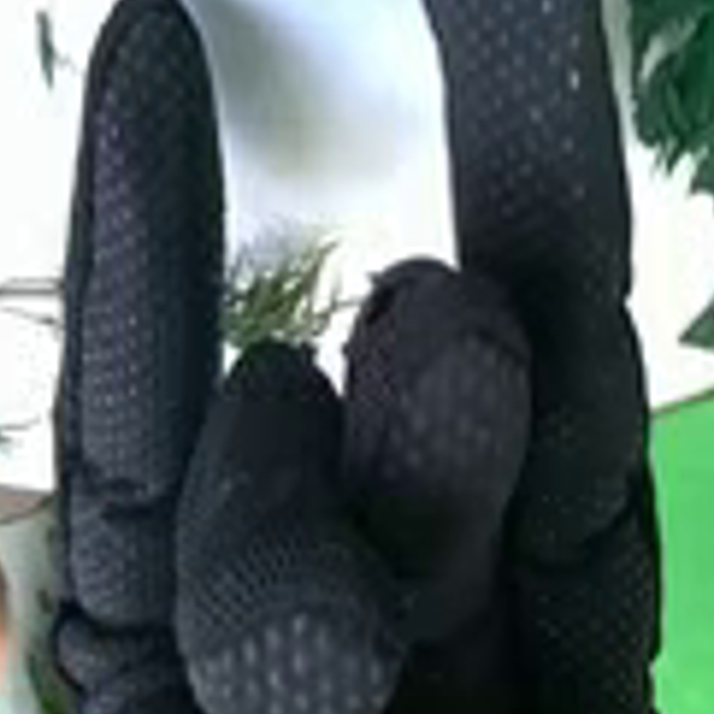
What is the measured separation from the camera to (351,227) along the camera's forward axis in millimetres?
148

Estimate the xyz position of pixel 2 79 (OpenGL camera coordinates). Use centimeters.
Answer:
(-5.1, 2.3, -10.1)

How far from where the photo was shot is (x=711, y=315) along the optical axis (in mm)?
261

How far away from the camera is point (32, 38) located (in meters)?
0.096

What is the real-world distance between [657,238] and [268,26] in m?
0.146

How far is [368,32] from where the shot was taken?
0.107 m

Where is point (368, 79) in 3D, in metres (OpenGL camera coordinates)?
(0.002, 0.027, -0.115)

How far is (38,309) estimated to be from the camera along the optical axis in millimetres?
146

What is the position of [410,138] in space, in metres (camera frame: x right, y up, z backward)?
(0.010, 0.024, -0.129)

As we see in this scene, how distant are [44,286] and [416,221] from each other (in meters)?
0.078

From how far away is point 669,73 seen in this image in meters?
0.121

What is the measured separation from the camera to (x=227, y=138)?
0.392ft

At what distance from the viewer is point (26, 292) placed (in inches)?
5.57

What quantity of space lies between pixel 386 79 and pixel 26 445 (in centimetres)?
13.5

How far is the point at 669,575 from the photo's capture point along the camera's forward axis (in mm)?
1198
